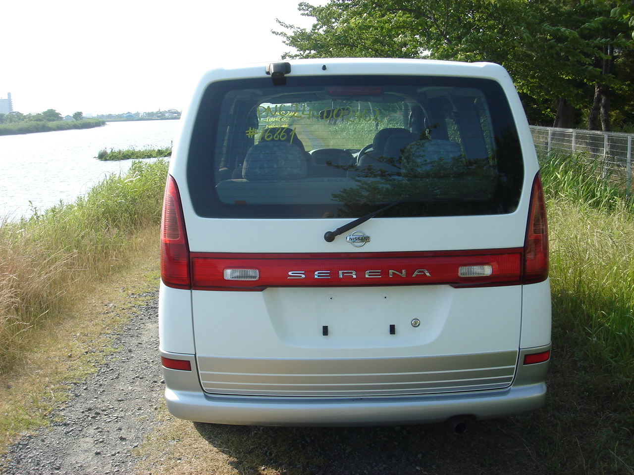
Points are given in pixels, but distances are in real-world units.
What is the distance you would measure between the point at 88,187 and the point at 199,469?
10030 millimetres

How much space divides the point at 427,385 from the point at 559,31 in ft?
36.0

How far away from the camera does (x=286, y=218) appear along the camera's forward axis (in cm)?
224

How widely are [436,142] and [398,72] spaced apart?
358 mm

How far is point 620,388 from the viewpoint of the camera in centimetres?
326

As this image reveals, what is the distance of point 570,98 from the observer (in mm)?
13062

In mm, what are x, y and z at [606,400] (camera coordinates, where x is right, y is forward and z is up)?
(1801, 3236, -1014)

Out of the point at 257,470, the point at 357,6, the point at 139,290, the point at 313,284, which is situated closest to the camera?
the point at 313,284

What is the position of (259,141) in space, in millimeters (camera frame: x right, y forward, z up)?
(-264, 2398, 445)

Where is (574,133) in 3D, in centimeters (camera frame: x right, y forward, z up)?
(536, 1082, 216)

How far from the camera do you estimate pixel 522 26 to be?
10.7m

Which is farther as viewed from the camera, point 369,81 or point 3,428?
point 3,428

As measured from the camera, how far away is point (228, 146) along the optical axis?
2336mm

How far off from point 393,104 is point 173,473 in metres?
2.17

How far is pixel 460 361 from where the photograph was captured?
234 centimetres

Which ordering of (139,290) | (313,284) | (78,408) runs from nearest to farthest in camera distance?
(313,284), (78,408), (139,290)

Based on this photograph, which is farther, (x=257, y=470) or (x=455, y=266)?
(x=257, y=470)

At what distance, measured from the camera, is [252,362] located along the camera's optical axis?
2.30 m

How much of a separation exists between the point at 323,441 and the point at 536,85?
12.3m

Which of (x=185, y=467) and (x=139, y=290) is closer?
(x=185, y=467)

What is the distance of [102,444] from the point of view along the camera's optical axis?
299 centimetres

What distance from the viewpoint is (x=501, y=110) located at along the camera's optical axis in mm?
2355

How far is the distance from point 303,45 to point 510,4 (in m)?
13.3
